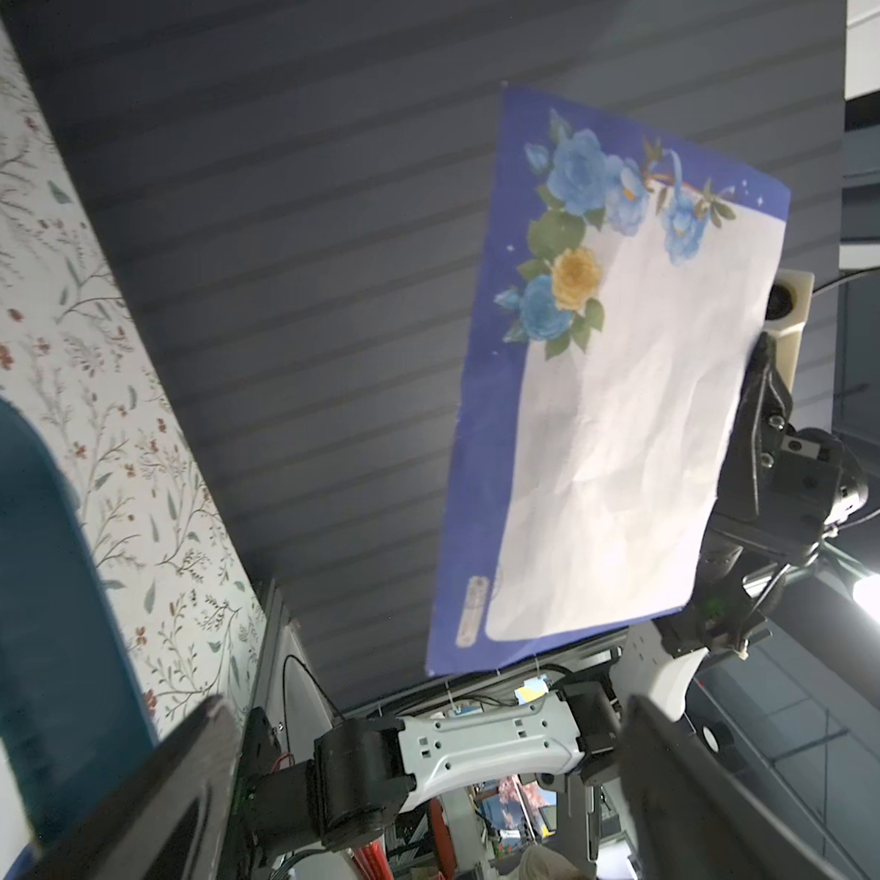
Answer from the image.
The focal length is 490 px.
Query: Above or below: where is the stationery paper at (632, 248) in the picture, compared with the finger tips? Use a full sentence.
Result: The stationery paper at (632, 248) appears above the finger tips in the picture.
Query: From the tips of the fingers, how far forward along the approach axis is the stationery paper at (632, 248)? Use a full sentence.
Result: Only counting the approach direction, the stationery paper at (632, 248) is forward of the fingertip plane by 10.5 cm.
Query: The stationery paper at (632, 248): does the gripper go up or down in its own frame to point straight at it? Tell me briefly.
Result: Move up.
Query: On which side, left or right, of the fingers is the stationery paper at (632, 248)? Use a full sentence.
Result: To grasp the stationery paper at (632, 248), the jaws have to slide right.
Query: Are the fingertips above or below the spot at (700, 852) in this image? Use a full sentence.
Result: In the image, the fingertips are above the spot at (700, 852).
